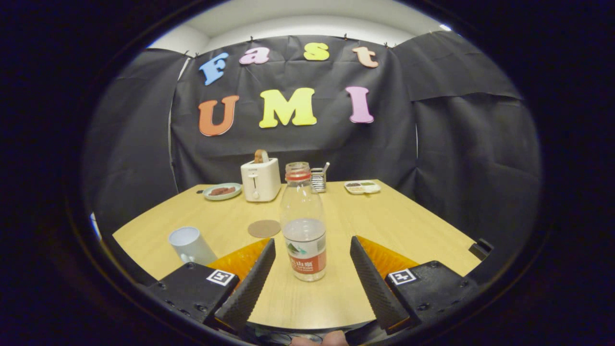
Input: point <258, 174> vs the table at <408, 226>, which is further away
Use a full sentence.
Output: Of the two, point <258, 174> and the table at <408, 226>, the farther is point <258, 174>.
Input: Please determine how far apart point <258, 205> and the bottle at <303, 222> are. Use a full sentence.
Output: Point <258, 205> and the bottle at <303, 222> sit about 38.7 cm from each other.
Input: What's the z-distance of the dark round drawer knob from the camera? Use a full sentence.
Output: I don't see any dark round drawer knob in this image.
